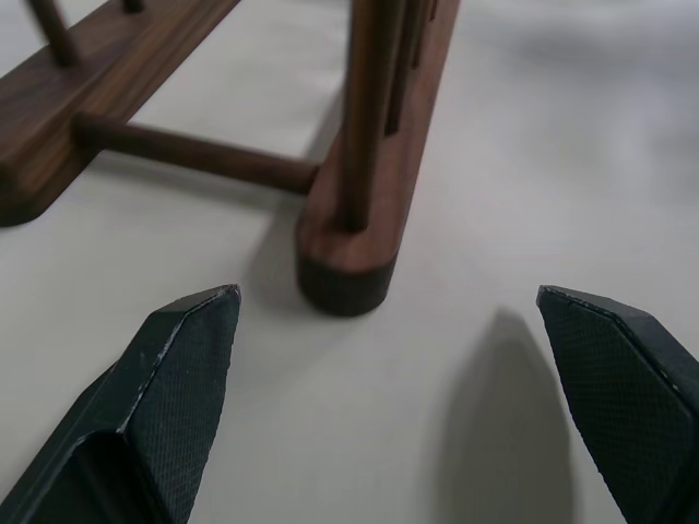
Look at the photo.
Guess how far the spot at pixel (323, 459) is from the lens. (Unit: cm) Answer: The camera sees the spot at pixel (323, 459) at a depth of 8.3 cm.
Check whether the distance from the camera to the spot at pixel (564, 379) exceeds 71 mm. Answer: yes
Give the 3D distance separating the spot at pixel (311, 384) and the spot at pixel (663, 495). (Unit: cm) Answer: From the spot at pixel (311, 384) to the spot at pixel (663, 495) it is 6.2 cm.
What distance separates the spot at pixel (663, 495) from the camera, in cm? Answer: From where the picture was taken, the spot at pixel (663, 495) is about 6.1 cm away.
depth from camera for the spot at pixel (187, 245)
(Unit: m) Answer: Along the camera's viewing axis, the spot at pixel (187, 245) is 0.113 m out.
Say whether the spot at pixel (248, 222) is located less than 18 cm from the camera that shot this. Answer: yes
